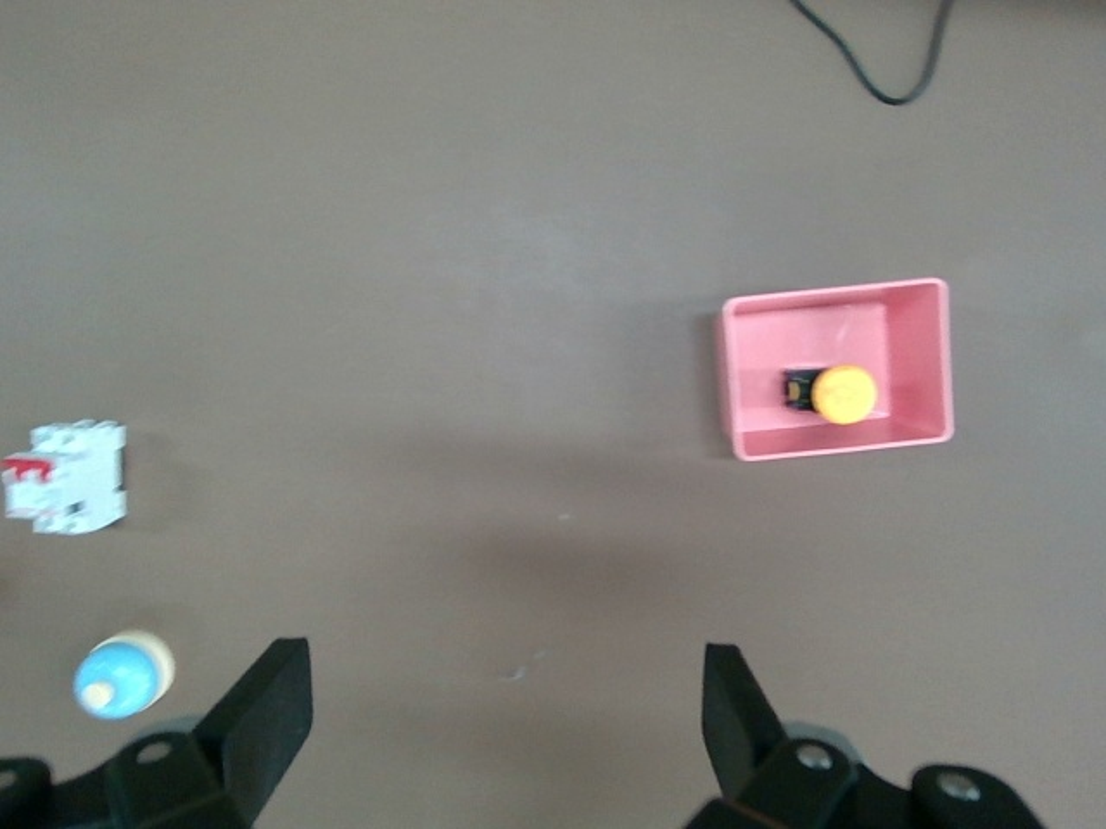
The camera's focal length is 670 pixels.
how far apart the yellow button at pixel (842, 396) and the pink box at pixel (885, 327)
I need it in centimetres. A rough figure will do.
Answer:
11
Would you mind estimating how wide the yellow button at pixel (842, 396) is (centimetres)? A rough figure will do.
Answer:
4
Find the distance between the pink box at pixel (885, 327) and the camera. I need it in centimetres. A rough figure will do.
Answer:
50
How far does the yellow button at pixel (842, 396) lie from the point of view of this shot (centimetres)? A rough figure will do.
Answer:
43
